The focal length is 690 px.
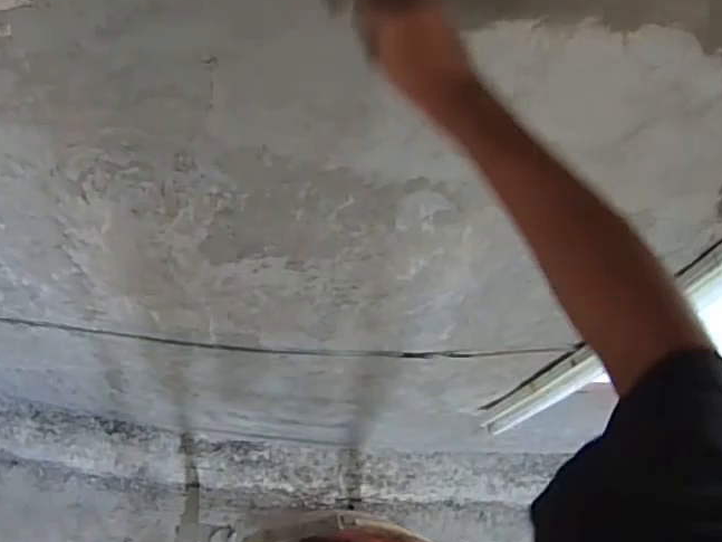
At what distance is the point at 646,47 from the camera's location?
0.605m

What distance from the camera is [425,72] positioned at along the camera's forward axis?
0.477 m

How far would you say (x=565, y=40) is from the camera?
0.606m

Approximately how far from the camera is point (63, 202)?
34.59 inches

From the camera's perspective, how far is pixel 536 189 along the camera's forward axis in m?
0.451

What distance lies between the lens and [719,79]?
25.31 inches

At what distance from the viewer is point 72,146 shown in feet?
2.510

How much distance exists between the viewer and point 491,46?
61.6 cm
